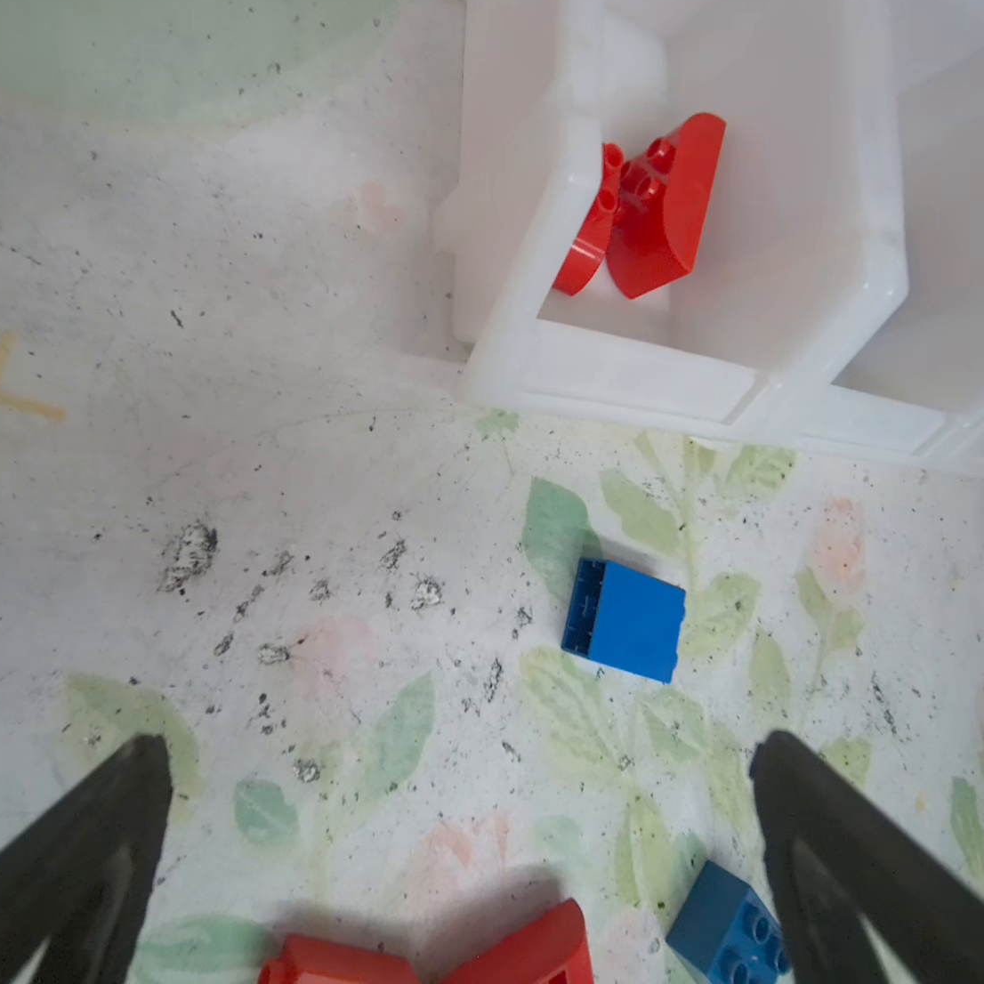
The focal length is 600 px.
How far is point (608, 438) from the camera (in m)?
0.223
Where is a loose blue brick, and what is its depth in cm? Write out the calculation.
Pixel: (624, 620)
Edge pixels: (568, 605), (680, 632)
Apparent span = sqrt((680 - 568)^2 + (632 - 605)^2) = 115 px
Actual span ≈ 4.0 cm
Distance = focal length * actual span / apparent span = 600 * 4.0 / 115 = 20.9 cm
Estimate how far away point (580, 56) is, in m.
0.136
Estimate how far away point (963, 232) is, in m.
0.255
